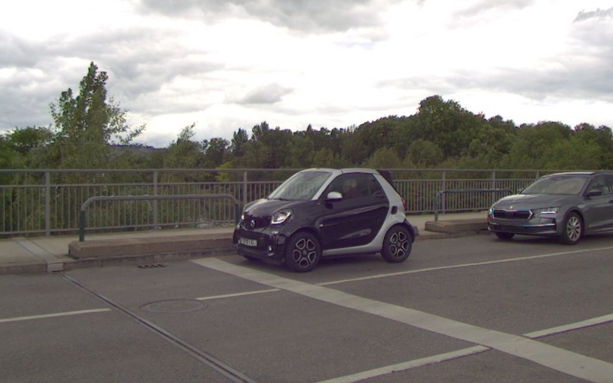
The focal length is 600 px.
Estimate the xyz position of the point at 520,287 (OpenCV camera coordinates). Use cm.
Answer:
(257, 111, 749)

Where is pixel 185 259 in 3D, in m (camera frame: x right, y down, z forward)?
(-1.98, 1.07, 9.70)

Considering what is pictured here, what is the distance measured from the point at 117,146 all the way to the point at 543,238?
11.3 metres

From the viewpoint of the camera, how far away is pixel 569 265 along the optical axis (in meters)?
9.52

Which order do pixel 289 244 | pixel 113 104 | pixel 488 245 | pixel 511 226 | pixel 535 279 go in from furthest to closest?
pixel 113 104
pixel 511 226
pixel 488 245
pixel 289 244
pixel 535 279

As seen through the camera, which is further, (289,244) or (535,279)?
(289,244)

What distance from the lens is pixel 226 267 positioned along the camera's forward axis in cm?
895

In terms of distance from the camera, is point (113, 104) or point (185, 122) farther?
point (185, 122)

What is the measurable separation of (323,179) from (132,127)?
9.16 m

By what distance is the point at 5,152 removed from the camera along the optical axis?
1769cm

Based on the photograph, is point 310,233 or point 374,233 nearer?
point 310,233

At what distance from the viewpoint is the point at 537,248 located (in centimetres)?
1117

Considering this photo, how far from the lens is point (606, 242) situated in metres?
12.2

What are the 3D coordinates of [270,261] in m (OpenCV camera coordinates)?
(-0.58, 1.06, 9.46)

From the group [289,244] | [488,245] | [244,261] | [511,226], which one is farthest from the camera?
[511,226]

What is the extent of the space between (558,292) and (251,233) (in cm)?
431

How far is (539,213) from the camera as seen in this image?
12.6 metres

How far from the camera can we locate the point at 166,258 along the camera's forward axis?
9891mm

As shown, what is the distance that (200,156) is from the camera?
1951cm

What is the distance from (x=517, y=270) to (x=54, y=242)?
25.2 ft

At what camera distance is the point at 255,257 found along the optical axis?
1000cm

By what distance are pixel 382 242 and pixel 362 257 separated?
50 cm

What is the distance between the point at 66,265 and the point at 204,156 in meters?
10.8
